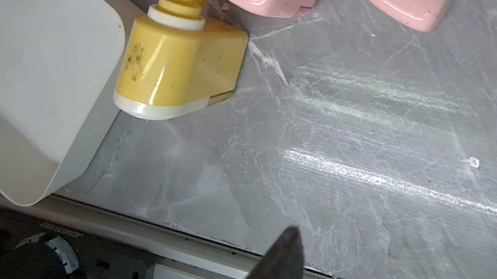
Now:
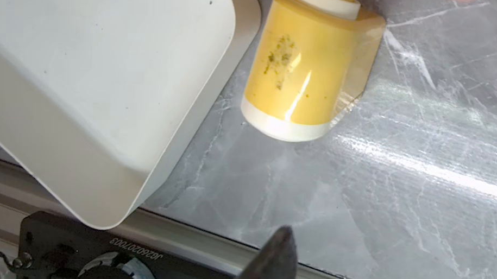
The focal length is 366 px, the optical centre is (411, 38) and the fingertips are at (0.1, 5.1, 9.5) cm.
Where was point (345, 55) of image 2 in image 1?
[191, 56]
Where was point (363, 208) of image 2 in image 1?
[238, 183]
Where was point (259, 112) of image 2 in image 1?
[126, 100]
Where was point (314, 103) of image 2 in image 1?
[165, 90]
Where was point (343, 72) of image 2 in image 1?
[189, 68]
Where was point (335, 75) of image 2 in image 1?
[182, 70]
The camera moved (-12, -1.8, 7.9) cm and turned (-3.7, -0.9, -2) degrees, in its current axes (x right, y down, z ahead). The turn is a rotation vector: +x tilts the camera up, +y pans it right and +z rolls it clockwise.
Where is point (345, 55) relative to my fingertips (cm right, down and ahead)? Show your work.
In image 1: (191, 56)
Lens distortion: small
Without the rotation = (191, 56) rotated by (3.7, 0.9, 2) degrees = (199, 25)
Disparity in x = 199 - 345 = -146 px
Pixels from centre = 199 - 411 = -212 px
Depth = (focal length × move right - pixels from centre × move ahead) / disparity = (366 × (-12) - (-212) × 7.9) / (-146) = (-4392 - (-1674.8)) / (-146) = -2717.2 / (-146) = 18.6 cm
Right of the camera = (x - centre x) × depth / focal length = (345 - 411) × 18.6 / 366 = -3.4 cm
Down from the camera = (y - centre y) × depth / focal length = (55 - 38) × 18.6 / 366 = 0.9 cm
From the fingertips = (right, down, depth) - fingertips = (-3.4, 0.9, 18.6) - (0.1, 5.1, 9.5) = (-3.5, -4.2, 9.1) cm
Between the fingers? no
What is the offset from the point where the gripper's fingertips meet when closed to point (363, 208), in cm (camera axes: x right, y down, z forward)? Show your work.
In image 1: (238, 183)
Lens distortion: small
Without the rotation = (238, 183) rotated by (3.7, 0.9, 2) degrees = (244, 150)
Disparity in x = 244 - 363 = -119 px
Pixels from centre = 244 - 411 = -167 px
Depth = (focal length × move right - pixels from centre × move ahead) / disparity = (366 × (-12) - (-167) × 7.9) / (-119) = (-4392 - (-1319.3)) / (-119) = -3072.7 / (-119) = 25.8 cm
Right of the camera ≈ -3.4 cm
Down from the camera ≈ 11.2 cm
From the fingertips = (right, down, depth) - fingertips = (-3.4, 11.2, 25.8) - (0.1, 5.1, 9.5) = (-3.5, 6.1, 16.3) cm
Between the fingers? no
